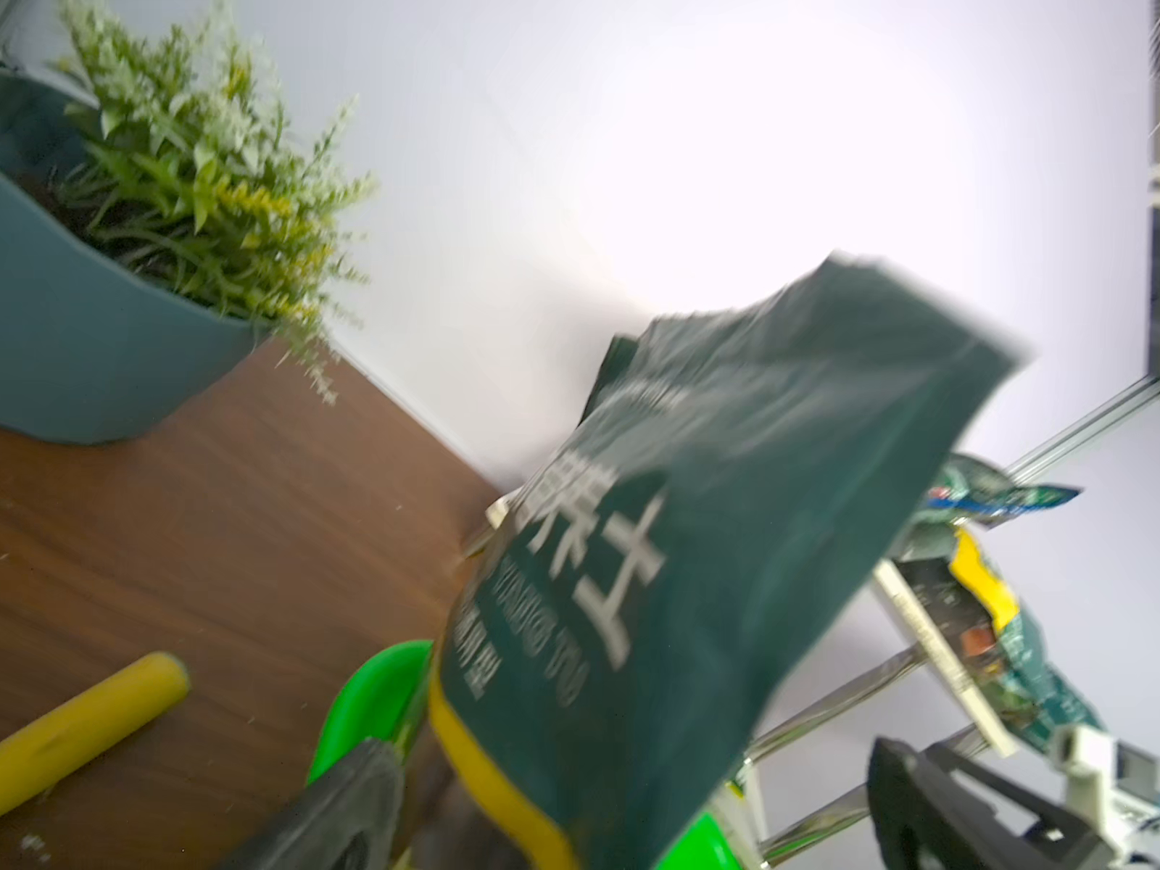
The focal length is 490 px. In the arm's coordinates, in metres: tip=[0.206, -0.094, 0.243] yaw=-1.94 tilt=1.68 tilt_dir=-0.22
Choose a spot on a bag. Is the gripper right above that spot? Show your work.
Bag: at (691, 539)
Where the gripper would land: (627, 746)
Offset right in the image ≈ -0.018 m, after correcting for the viewing angle (in raw pixels, the point is right of the landing spot)
Offset up in the image ≈ 0.016 m
Image right, in the arm's axes = (cos(yaw), sin(yaw)) = (cos(-1.94), sin(-1.94)) = (-0.361, -0.933)
Image up, in the arm's axes = (-sin(yaw), cos(yaw)) = (0.933, -0.361)
Move = offset right * image right + offset up * image up = -0.018 * (-0.361, -0.933) + 0.016 * (0.933, -0.361) = (0.021, 0.011) m
Goal = tip + move = (0.206, -0.094) + (0.021, 0.011) = (0.227, -0.083) m
Distance to move = sqrt(0.021^2 + 0.011^2) = 0.024 m
Lined up (within 0.02 m)? 0.024 >= 0.02, so no
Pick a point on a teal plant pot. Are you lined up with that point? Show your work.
Teal plant pot: at (67, 351)
Where the gripper would land: (627, 746)
Offset right in the image ≈ -0.205 m
Offset up in the image ≈ 0.152 m
Image right, in the arm's axes = (cos(yaw), sin(yaw)) = (cos(-1.94), sin(-1.94)) = (-0.361, -0.933)
Image up, in the arm's axes = (-sin(yaw), cos(yaw)) = (0.933, -0.361)
Move = offset right * image right + offset up * image up = -0.205 * (-0.361, -0.933) + 0.152 * (0.933, -0.361) = (0.216, 0.136) m
Goal = tip + move = (0.206, -0.094) + (0.216, 0.136) = (0.422, 0.042) m
Distance to move = sqrt(0.216^2 + 0.136^2) = 0.255 m
Lined up (within 0.02 m)? 0.255 >= 0.02, so no
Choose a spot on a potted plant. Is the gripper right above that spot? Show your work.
Potted plant: at (140, 240)
Where the gripper would land: (627, 746)
Offset right in the image ≈ -0.219 m
Offset up in the image ≈ 0.164 m
Image right, in the arm's axes = (cos(yaw), sin(yaw)) = (cos(-1.94), sin(-1.94)) = (-0.361, -0.933)
Image up, in the arm's axes = (-sin(yaw), cos(yaw)) = (0.933, -0.361)
Move = offset right * image right + offset up * image up = -0.219 * (-0.361, -0.933) + 0.164 * (0.933, -0.361) = (0.232, 0.145) m
Goal = tip + move = (0.206, -0.094) + (0.232, 0.145) = (0.438, 0.051) m
Distance to move = sqrt(0.232^2 + 0.145^2) = 0.274 m
Lined up (within 0.02 m)? 0.274 >= 0.02, so no
